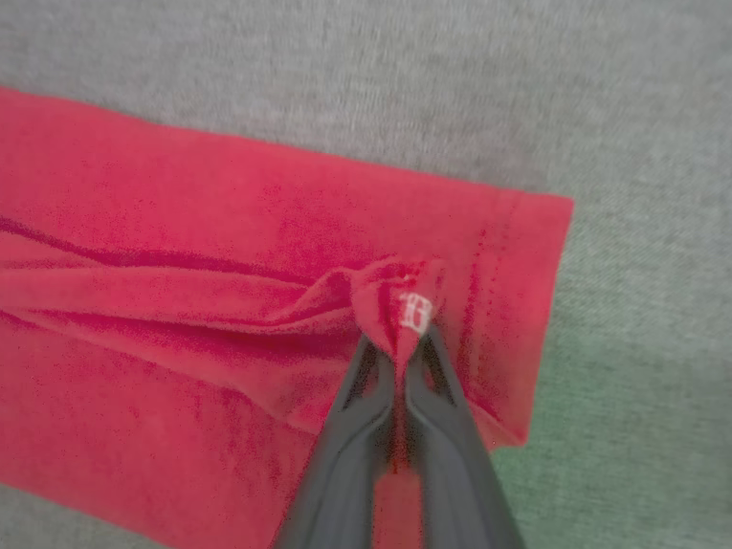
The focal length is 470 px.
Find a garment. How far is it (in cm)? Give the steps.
Pixel: (61, 195)
Opposite edges: (94, 514), (173, 127)
Span in pixels = √((173 - 94)² + (514 - 127)²) = 395 px
Physical span ≈ 11.5 cm
Depth = focal length × physical span / span in pixels = 470 × 11.5 / 395 = 13.7 cm
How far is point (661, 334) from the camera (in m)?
0.126
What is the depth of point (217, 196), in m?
0.135
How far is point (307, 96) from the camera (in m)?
0.142
